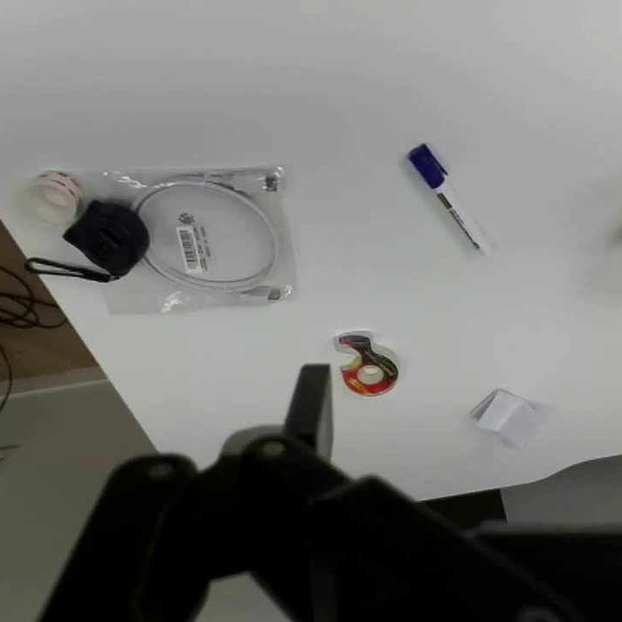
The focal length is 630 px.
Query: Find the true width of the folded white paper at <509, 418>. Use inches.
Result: Approximately 2 inches.
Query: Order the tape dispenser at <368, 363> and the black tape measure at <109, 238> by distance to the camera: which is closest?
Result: That would be the black tape measure.
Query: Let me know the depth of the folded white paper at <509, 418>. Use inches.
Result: Roughly 31 inches.
